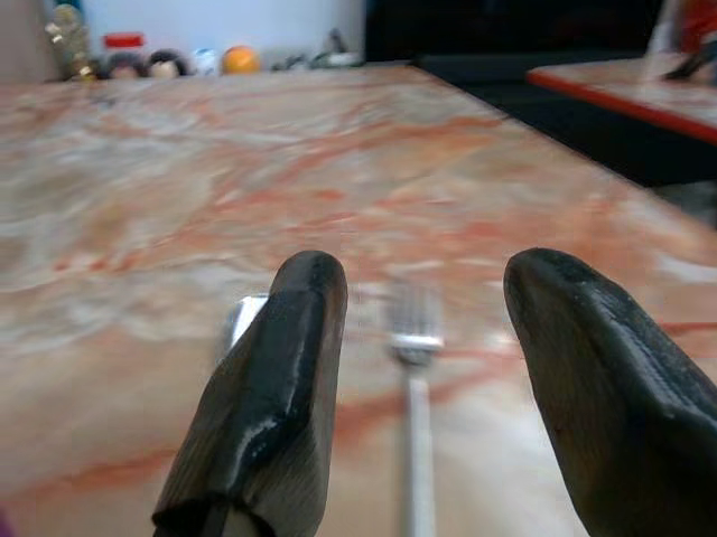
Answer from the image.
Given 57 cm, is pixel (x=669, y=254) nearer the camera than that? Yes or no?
yes
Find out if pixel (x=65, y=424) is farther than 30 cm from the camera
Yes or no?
no
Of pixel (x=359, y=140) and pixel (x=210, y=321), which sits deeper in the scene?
pixel (x=359, y=140)
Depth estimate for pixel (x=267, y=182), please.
39.6 cm
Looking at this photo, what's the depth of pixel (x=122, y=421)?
18.9 cm
